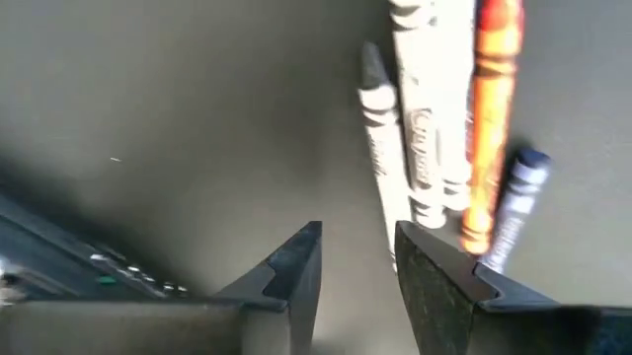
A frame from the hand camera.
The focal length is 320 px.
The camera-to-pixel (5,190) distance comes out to 11.6 cm.
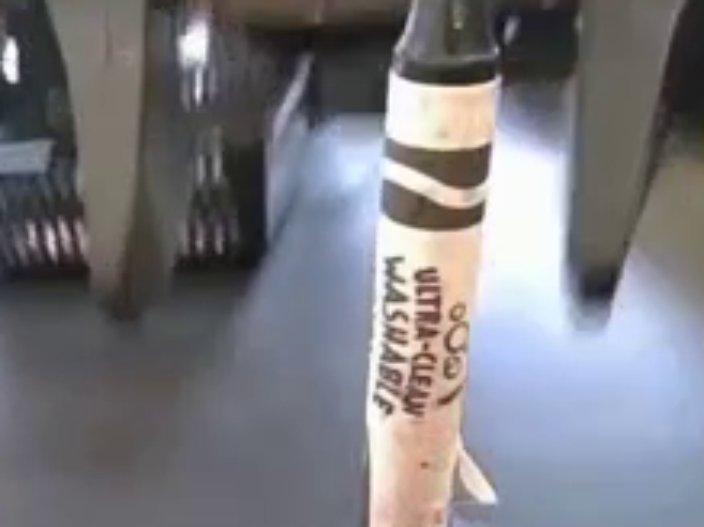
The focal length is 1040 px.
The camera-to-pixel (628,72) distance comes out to 15.0 cm.
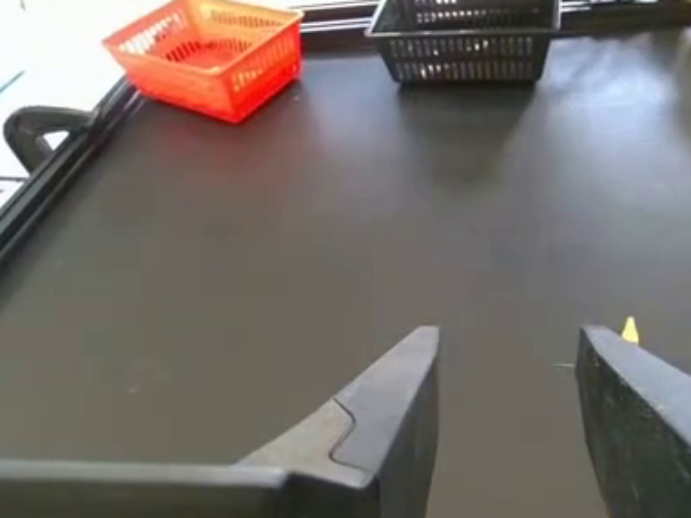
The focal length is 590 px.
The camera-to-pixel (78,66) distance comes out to 292.8 cm.
